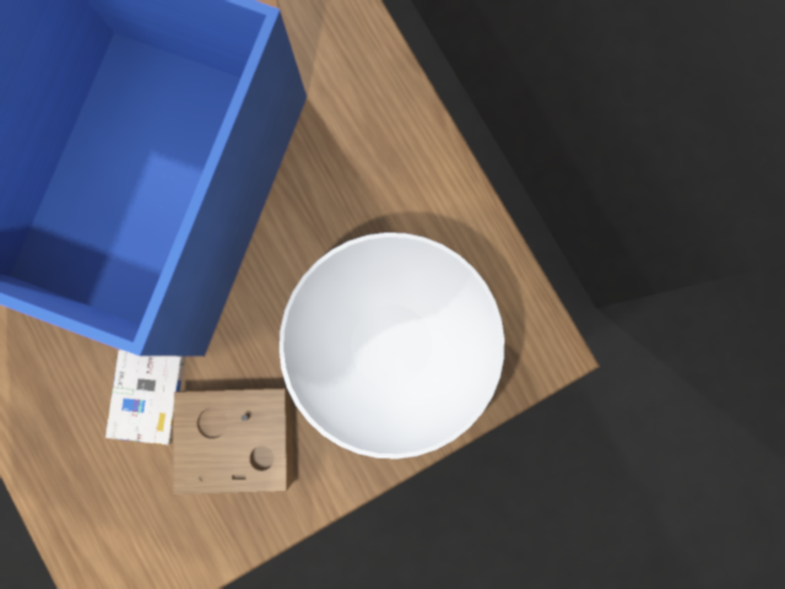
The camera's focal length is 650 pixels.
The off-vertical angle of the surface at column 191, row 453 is 90 degrees.
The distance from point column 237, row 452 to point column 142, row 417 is 97 millimetres.
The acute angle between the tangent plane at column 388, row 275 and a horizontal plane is 45 degrees.
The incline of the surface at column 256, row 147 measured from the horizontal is 90 degrees.
